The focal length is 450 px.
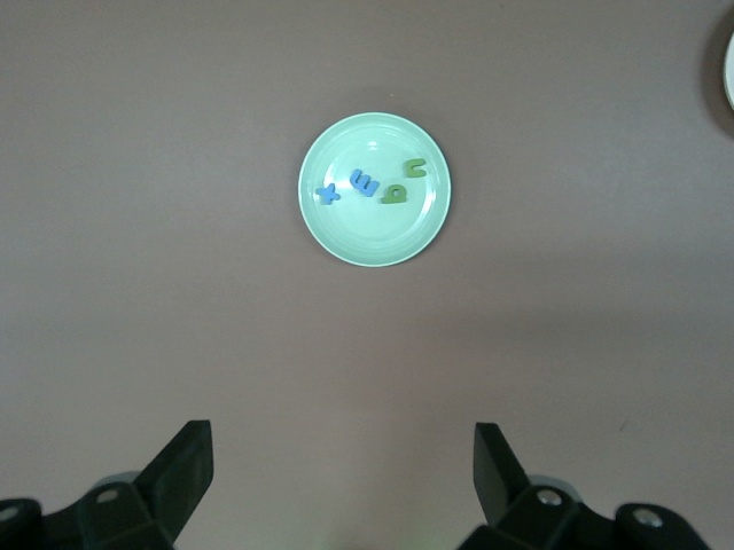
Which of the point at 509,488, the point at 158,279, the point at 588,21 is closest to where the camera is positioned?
the point at 509,488

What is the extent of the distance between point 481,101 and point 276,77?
0.892 ft

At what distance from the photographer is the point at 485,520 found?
2.218 feet

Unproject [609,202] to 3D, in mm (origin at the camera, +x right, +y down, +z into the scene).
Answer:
(321, -105, 593)

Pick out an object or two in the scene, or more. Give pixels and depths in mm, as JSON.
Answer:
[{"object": "green plate", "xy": [373, 235], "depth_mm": 613}]

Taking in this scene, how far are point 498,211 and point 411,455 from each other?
37.9 cm

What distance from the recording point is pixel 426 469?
66.8cm

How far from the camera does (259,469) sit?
0.682m

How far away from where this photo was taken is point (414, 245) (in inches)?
23.55

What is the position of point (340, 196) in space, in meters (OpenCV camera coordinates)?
(-0.042, -0.114, 0.607)

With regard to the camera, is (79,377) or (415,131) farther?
(79,377)

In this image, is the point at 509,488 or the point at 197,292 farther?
the point at 197,292

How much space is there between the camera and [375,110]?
0.590m

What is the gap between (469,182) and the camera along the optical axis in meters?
0.598

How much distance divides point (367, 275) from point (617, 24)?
45.4 cm

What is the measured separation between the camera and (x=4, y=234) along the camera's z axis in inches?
25.24

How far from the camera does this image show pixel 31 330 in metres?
0.663

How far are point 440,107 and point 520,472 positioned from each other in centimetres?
54.7
